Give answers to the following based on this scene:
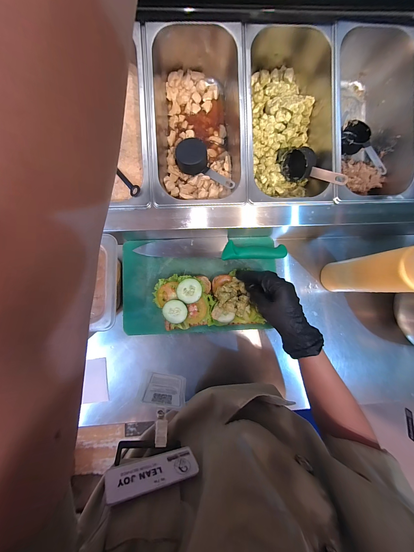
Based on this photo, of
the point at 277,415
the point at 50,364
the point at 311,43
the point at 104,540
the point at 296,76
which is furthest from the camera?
the point at 296,76

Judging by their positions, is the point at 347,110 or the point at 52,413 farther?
the point at 347,110

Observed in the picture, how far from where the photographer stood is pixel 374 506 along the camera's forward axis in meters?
0.154

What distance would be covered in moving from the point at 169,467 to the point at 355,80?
0.774 m

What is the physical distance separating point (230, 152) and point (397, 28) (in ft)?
1.188

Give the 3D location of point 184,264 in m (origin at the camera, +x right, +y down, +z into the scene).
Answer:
(-0.048, -0.024, 0.441)

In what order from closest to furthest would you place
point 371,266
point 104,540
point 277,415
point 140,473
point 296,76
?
point 104,540
point 140,473
point 277,415
point 371,266
point 296,76

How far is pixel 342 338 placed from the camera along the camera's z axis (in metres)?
0.481

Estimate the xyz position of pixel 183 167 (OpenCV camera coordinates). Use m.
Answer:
(-0.048, -0.220, 0.418)

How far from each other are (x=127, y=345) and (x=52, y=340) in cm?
41.5

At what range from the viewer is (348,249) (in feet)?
1.636

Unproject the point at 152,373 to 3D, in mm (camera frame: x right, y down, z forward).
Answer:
(-87, 156, 328)

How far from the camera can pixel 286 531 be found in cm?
13.1

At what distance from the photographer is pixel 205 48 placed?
39.4 centimetres

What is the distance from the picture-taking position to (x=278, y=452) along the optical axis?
0.636 feet

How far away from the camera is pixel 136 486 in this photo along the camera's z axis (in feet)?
0.528

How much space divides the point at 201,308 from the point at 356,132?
0.525m

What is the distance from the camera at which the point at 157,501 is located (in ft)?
0.516

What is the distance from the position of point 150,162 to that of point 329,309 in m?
0.494

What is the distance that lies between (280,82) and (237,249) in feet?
1.228

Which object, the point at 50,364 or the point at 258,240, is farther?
the point at 258,240

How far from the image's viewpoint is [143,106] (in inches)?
14.12

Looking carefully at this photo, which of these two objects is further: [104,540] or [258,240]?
[258,240]
